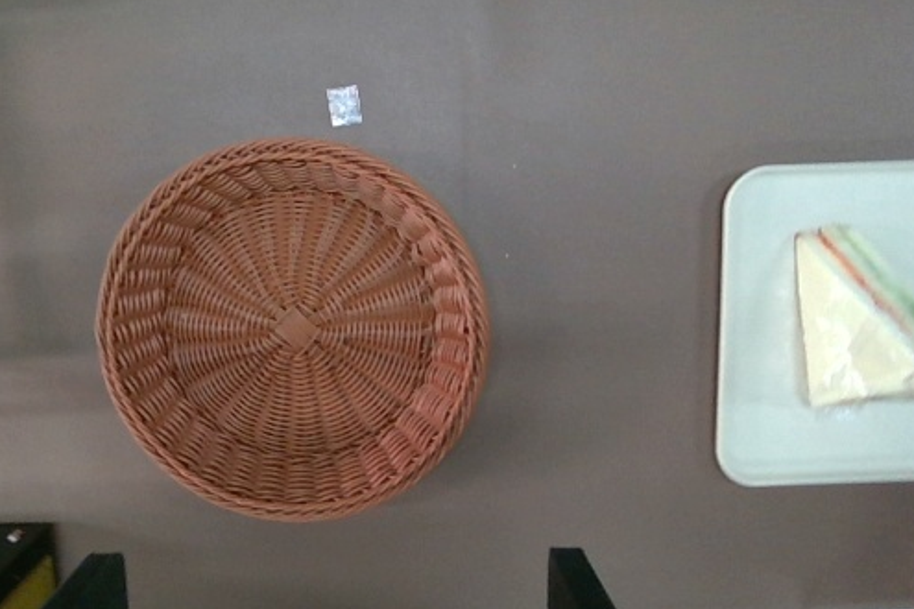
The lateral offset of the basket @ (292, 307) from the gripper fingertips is 6.0 cm left.
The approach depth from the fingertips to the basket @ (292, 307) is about 41.5 cm.
